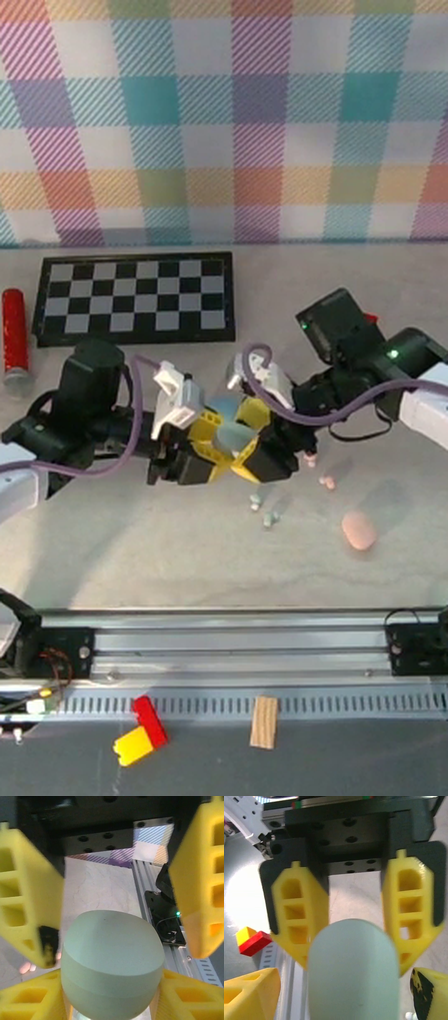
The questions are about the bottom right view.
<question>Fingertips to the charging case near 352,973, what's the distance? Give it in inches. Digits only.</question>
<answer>1.0</answer>
